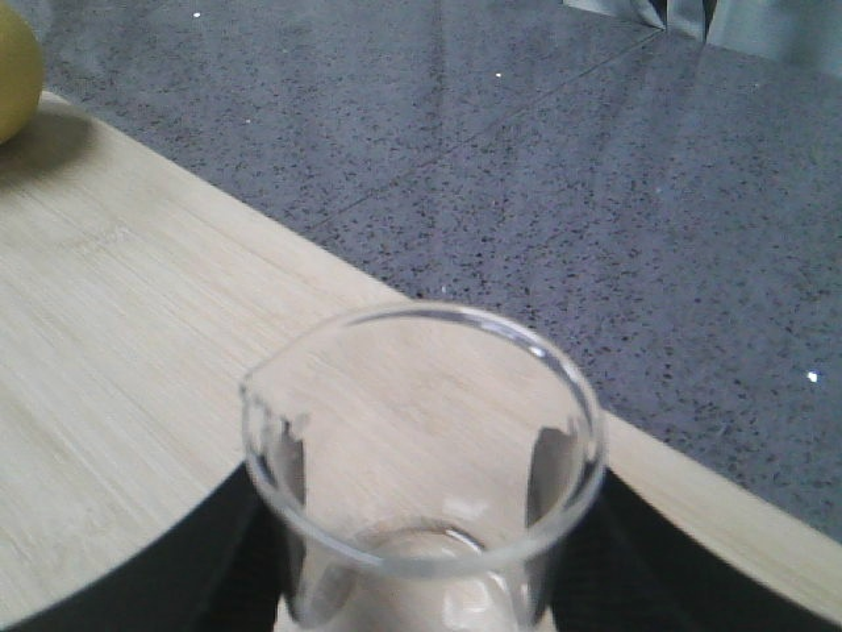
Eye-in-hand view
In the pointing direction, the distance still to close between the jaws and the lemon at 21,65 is 15.7 centimeters.
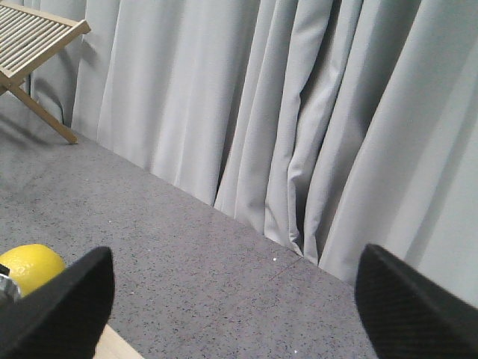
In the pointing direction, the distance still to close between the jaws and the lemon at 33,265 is 18.5 centimeters.
